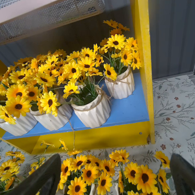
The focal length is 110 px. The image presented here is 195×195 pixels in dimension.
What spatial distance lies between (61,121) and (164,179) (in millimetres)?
297

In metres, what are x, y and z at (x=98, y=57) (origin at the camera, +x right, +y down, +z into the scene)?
(0.006, -0.105, 0.316)

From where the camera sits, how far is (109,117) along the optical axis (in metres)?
0.329

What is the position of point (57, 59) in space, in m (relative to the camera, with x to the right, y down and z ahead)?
(-0.095, -0.088, 0.301)

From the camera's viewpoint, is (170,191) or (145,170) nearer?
(145,170)

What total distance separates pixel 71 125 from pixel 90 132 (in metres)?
0.154

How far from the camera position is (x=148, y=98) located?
9.06 inches

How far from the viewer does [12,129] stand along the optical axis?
0.395 meters

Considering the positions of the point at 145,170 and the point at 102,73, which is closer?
the point at 145,170

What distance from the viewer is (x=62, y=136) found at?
0.535 m

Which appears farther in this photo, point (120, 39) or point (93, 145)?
point (93, 145)

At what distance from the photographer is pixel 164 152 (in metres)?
0.330

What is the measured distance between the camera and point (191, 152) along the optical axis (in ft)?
0.969

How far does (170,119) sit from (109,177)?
300 millimetres

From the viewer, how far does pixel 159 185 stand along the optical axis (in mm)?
216

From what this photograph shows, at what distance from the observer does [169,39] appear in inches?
17.65

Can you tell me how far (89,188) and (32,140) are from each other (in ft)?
1.199

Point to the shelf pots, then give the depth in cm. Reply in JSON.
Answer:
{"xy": [93, 113], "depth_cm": 28.7}
